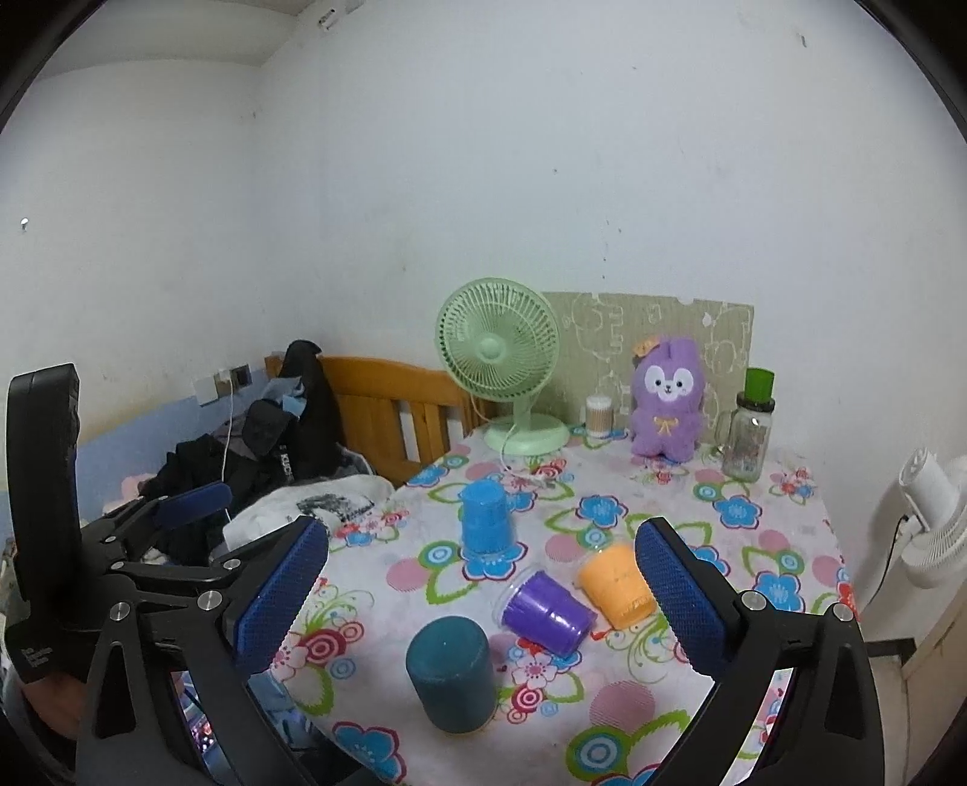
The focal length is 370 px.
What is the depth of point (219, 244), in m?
1.07
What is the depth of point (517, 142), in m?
0.63
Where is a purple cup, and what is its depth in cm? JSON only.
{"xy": [535, 607], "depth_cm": 29.7}
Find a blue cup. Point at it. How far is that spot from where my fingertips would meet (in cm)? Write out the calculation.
Where the fingertips would meet: at (484, 516), depth ≈ 12.9 cm
Blue cup: at (488, 530), depth ≈ 43.7 cm
Forward = object depth - fingertip depth = 43.7 - 12.9 = 30.8 cm
Right of the fingertips ≈ 0.8 cm
Down from the fingertips ≈ 10.4 cm
Straight-line distance = √(forward² + right² + down²) = √(30.8² + 0.8² + 10.4²) = 32.5 cm
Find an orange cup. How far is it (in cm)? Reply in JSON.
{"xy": [612, 582], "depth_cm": 31.7}
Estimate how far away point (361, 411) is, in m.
1.09
